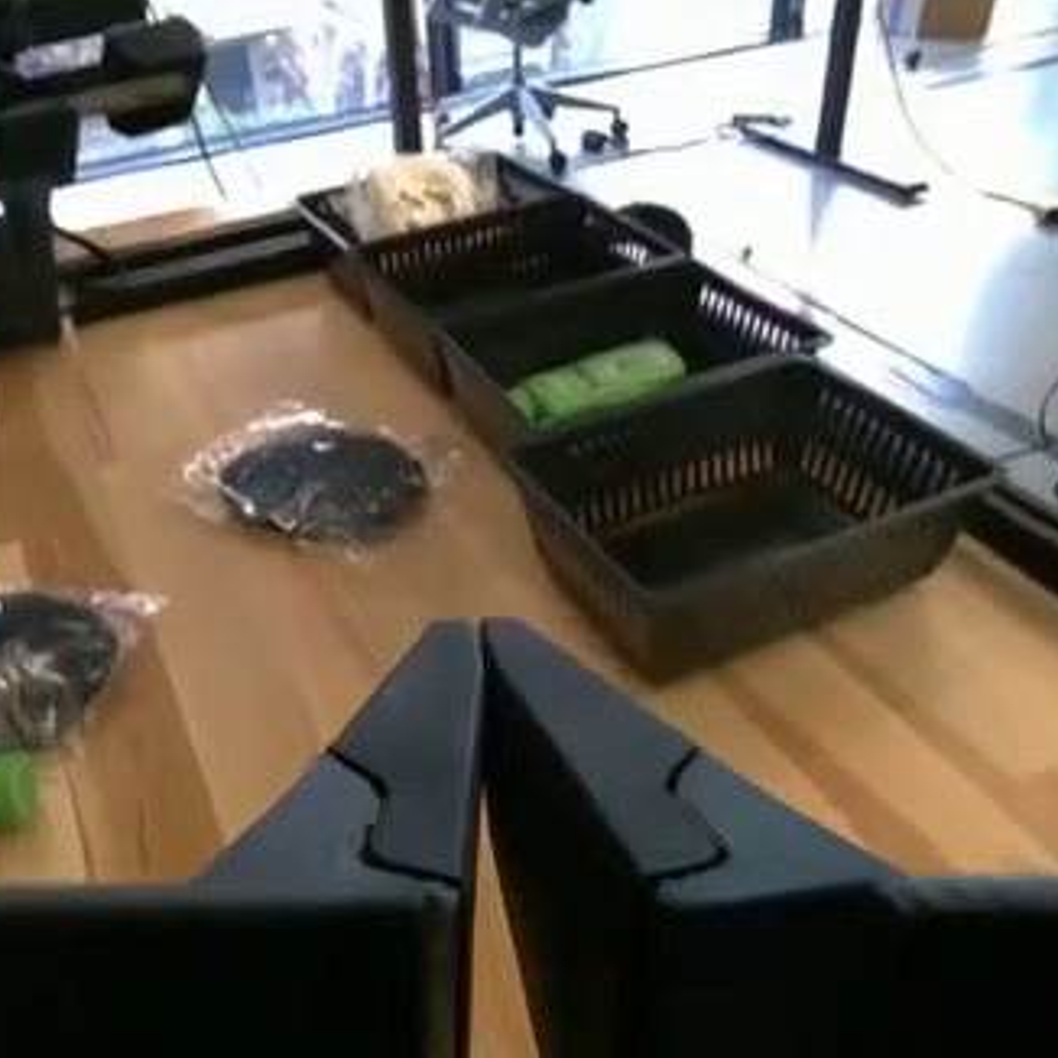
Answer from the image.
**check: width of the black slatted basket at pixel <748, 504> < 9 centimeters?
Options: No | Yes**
No

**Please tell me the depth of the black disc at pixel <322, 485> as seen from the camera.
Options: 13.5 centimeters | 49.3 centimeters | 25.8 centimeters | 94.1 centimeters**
49.3 centimeters

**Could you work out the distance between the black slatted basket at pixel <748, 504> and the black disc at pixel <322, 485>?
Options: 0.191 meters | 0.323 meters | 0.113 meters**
0.191 meters

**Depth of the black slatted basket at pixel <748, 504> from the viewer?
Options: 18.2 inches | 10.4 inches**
18.2 inches

